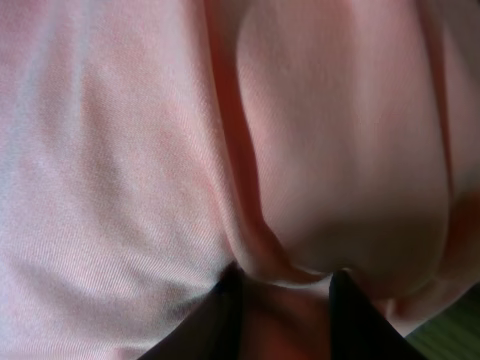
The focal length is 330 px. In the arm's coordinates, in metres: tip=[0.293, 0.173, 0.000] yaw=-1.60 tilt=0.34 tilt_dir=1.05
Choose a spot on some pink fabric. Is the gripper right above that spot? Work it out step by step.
Pink fabric: at (302, 138)
Spot straight below the gripper: (285, 295)
Error right in the image: about 0.004 m
Error up in the image: about 0.047 m
Image right, in the arm's axes = (cos(yaw), sin(yaw)) = (cos(-1.60), sin(-1.60)) = (-0.029, -1.000)
Image up, in the arm's axes = (-sin(yaw), cos(yaw)) = (1.000, -0.029)
Move = error right * image right + error up * image up = 0.004 * (-0.029, -1.000) + 0.047 * (1.000, -0.029) = (0.047, -0.005) m
New position = tip + move = (0.293, 0.173) + (0.047, -0.005) = (0.340, 0.168) m
Distance to move = sqrt(0.047^2 + (-0.005)^2) = 0.047 m
Lined up (within 0.02 m)? 0.047 >= 0.02, so no
